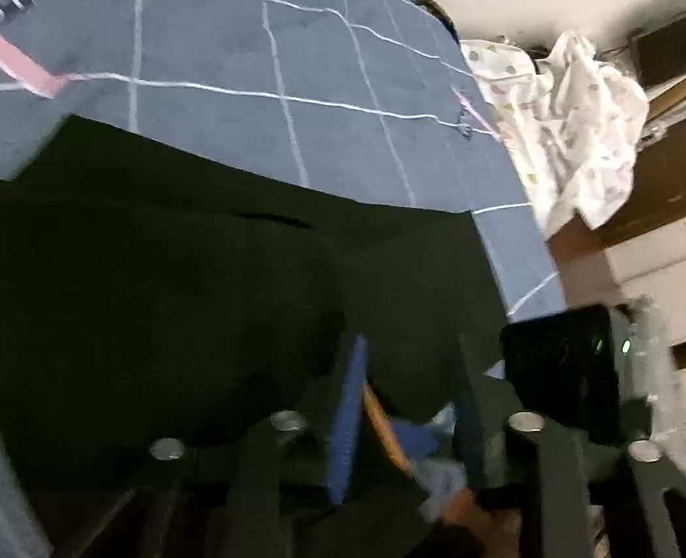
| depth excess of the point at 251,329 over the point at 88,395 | 64 mm |
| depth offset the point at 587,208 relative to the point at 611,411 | 713 mm |
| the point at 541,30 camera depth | 873 mm |
